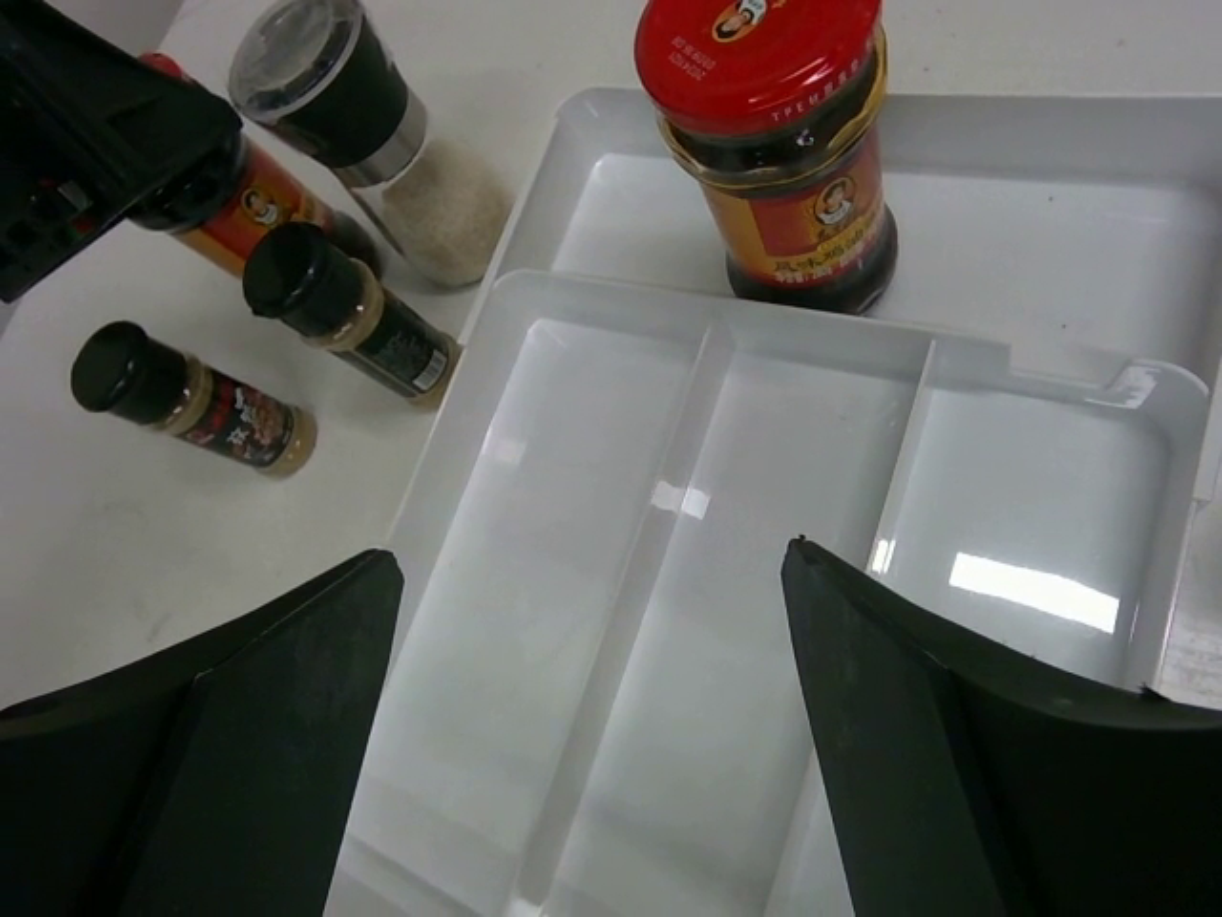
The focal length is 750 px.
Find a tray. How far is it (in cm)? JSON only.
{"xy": [592, 740], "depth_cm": 28.6}
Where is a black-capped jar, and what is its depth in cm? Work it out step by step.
Pixel: (325, 295)
Edges: (332, 351), (374, 278)
Apparent span = √((374 − 332)² + (351 − 278)²) = 84 px
Physical span ≈ 3.5 cm
Distance = focal length × physical span ÷ apparent span = 750 × 3.5 ÷ 84 = 31.2 cm
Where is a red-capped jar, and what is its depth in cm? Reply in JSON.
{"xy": [766, 90], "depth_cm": 19.0}
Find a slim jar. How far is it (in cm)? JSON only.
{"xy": [128, 377], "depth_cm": 30.7}
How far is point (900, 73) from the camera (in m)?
0.335
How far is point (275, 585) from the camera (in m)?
0.377
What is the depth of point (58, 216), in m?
0.252
